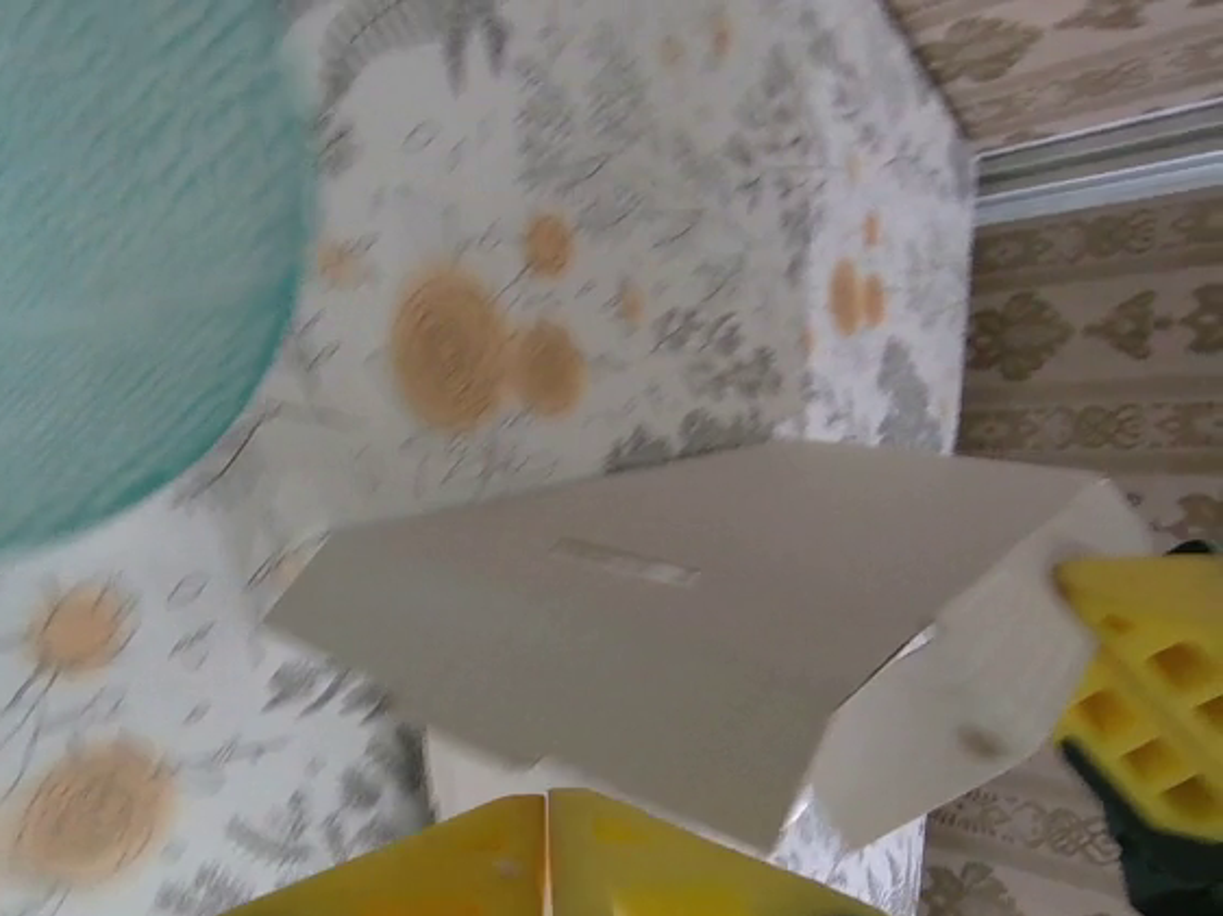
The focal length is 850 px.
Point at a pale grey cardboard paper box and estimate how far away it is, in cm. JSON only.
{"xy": [684, 629], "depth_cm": 15.2}
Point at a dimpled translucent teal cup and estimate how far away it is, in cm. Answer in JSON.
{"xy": [70, 179], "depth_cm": 16.3}
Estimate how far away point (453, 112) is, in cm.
23.6
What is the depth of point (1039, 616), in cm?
17.9
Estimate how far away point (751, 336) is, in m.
0.368
